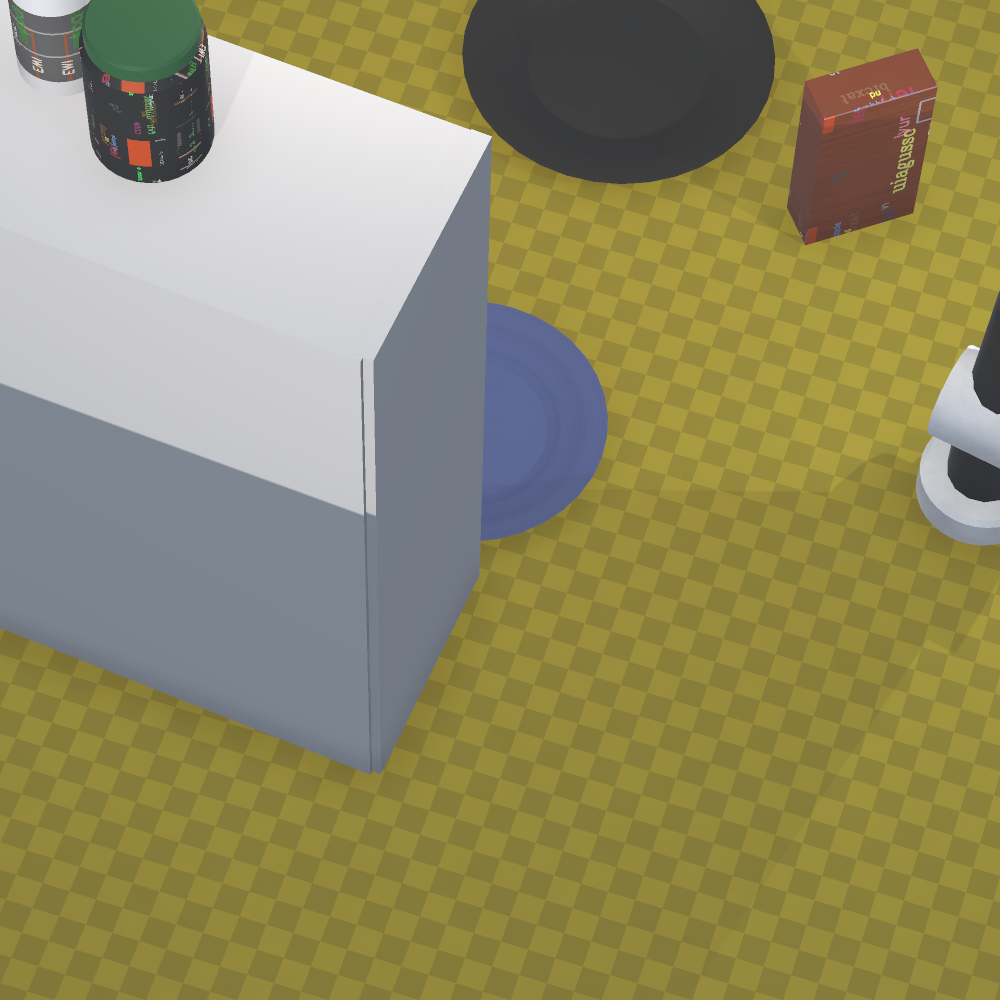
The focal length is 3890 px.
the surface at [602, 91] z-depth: 3.2 m
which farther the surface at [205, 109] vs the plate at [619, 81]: The plate at [619, 81]
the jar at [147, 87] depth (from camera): 2.3 m
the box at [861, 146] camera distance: 3.0 m
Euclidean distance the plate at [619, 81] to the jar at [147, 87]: 0.9 m
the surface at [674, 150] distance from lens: 3.1 m
